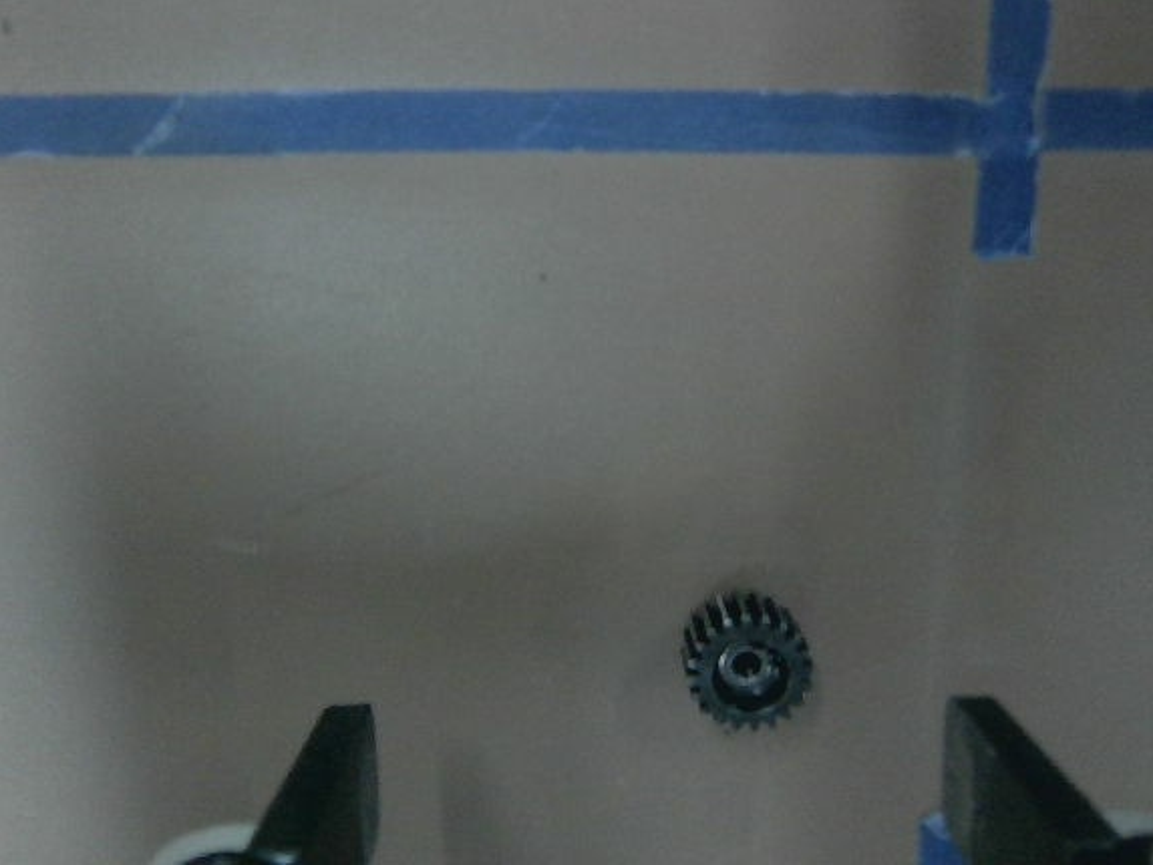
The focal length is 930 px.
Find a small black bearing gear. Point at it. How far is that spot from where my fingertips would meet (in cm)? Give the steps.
Where the fingertips would meet: pixel (653, 719), depth ≈ 16.0 cm
Small black bearing gear: pixel (747, 662), depth ≈ 16.4 cm
Forward = object depth - fingertip depth = 16.4 - 16.0 = 0.4 cm
Right of the fingertips ≈ 1.7 cm
Down from the fingertips ≈ -0.9 cm
Distance = √(forward² + right² + down²) = √(0.4² + 1.7² + (-0.9)²) = 2.0 cm
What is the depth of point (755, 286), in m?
0.157
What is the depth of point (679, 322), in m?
0.159
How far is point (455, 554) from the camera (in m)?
0.166
